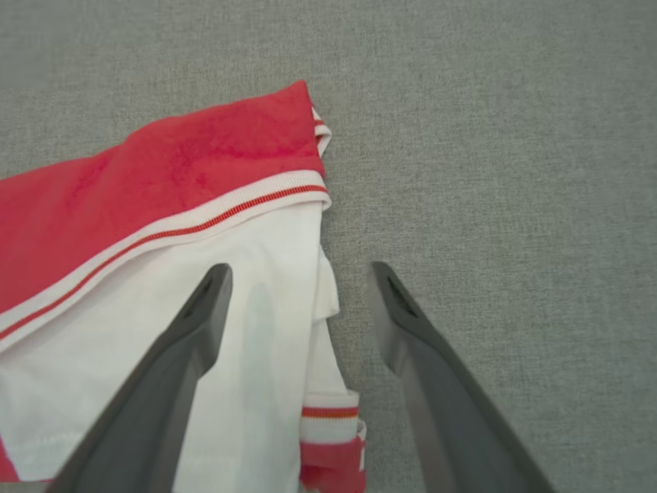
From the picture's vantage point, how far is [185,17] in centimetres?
19.0

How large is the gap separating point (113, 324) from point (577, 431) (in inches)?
7.89

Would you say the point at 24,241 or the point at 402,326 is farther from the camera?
the point at 24,241

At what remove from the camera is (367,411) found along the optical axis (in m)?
0.15

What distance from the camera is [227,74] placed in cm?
18.0

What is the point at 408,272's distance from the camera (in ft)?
0.53

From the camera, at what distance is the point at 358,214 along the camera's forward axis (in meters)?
0.17

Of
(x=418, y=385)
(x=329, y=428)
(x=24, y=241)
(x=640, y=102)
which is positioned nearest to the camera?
(x=418, y=385)

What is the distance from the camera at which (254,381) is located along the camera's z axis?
0.419 feet

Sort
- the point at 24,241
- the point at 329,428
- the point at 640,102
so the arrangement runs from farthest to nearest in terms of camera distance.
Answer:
the point at 640,102
the point at 24,241
the point at 329,428

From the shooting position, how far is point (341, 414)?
0.13 meters

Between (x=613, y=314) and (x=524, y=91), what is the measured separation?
11.4 centimetres

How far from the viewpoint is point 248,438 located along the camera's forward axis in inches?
4.95

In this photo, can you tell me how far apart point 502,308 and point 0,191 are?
0.849 ft

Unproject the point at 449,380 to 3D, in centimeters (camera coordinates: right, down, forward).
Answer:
(2.4, 2.7, 7.2)

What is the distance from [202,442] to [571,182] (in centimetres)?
20.2

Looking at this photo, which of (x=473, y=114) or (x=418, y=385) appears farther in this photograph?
(x=473, y=114)

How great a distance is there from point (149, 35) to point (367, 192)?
0.530ft

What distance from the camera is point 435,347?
79 millimetres

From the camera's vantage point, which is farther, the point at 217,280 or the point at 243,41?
the point at 243,41

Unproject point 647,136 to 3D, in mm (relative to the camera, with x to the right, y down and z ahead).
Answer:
(157, -54, 179)

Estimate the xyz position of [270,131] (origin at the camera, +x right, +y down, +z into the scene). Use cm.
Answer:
(-2.7, -5.3, 15.3)

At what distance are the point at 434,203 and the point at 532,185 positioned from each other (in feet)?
0.15
